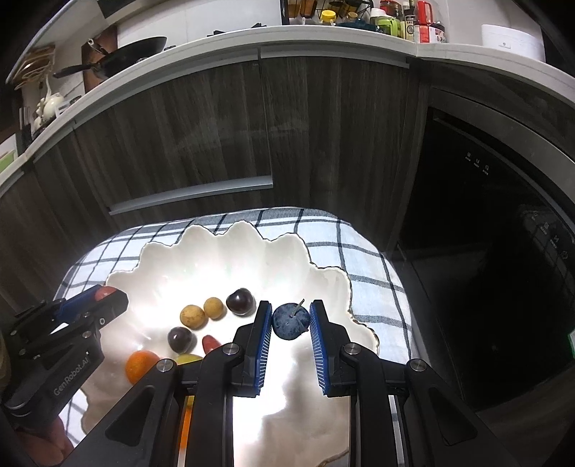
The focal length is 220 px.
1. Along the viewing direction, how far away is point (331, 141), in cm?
about 50.2 centimetres
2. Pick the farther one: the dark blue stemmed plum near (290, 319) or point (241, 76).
point (241, 76)
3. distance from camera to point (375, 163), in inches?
about 21.6 inches
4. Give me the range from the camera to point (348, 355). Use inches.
about 2.9 inches
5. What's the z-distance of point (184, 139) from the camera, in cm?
about 46.4 centimetres
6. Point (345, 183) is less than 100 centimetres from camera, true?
yes
